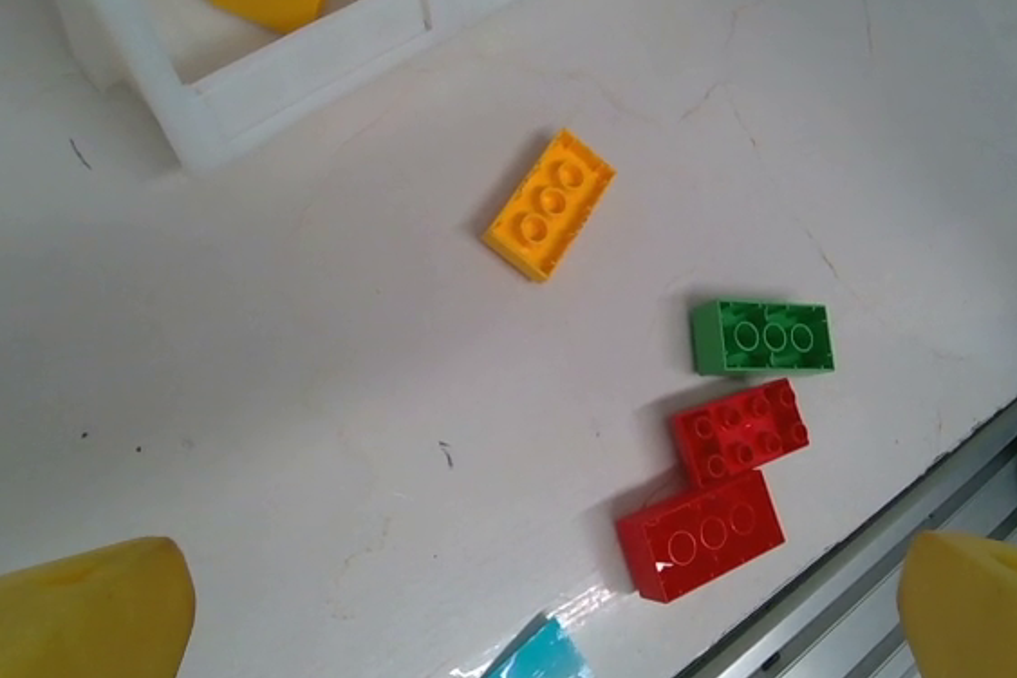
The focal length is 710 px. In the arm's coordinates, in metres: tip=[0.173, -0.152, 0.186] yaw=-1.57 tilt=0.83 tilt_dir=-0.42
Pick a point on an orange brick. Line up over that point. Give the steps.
Orange brick: at (550, 205)
Going straight down, the gripper lands at: (338, 540)
Offset right in the picture: about 0.077 m
Offset up in the picture: about 0.134 m
Picture right, in the arm's axes = (cos(yaw), sin(yaw)) = (cos(-1.57), sin(-1.57)) = (0.001, -1.000)
Picture up, in the arm's axes = (-sin(yaw), cos(yaw)) = (1.000, 0.001)
Move = offset right * picture right + offset up * picture up = 0.077 * (0.001, -1.000) + 0.134 * (1.000, 0.001) = (0.134, -0.077) m
New position = tip + move = (0.173, -0.152) + (0.134, -0.077) = (0.307, -0.229) m
Distance to move = sqrt(0.134^2 + (-0.077)^2) = 0.155 m
Lined up before moving (within 0.02 m)? 0.155 >= 0.02, so no
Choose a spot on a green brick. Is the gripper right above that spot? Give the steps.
Green brick: at (763, 337)
Going straight down, the gripper lands at: (338, 540)
Offset right in the picture: about 0.174 m
Offset up in the picture: about 0.083 m
Picture right, in the arm's axes = (cos(yaw), sin(yaw)) = (cos(-1.57), sin(-1.57)) = (0.001, -1.000)
Picture up, in the arm's axes = (-sin(yaw), cos(yaw)) = (1.000, 0.001)
Move = offset right * picture right + offset up * picture up = 0.174 * (0.001, -1.000) + 0.083 * (1.000, 0.001) = (0.083, -0.174) m
New position = tip + move = (0.173, -0.152) + (0.083, -0.174) = (0.256, -0.326) m
Distance to move = sqrt(0.083^2 + (-0.174)^2) = 0.193 m
Lined up (within 0.02 m)? 0.193 >= 0.02, so no
